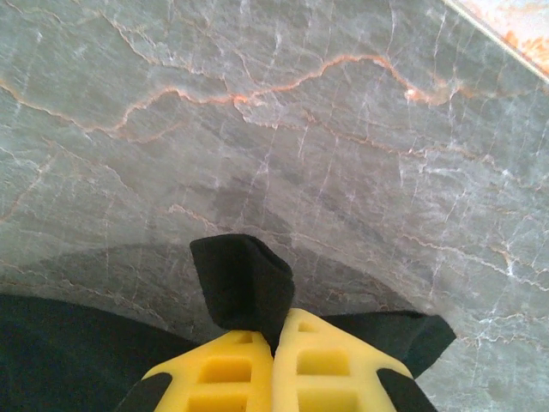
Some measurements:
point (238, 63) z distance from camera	0.179 m
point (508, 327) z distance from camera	0.196 m
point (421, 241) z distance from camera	0.190 m
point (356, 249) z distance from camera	0.187 m
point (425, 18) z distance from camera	0.188 m
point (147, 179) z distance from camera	0.176 m
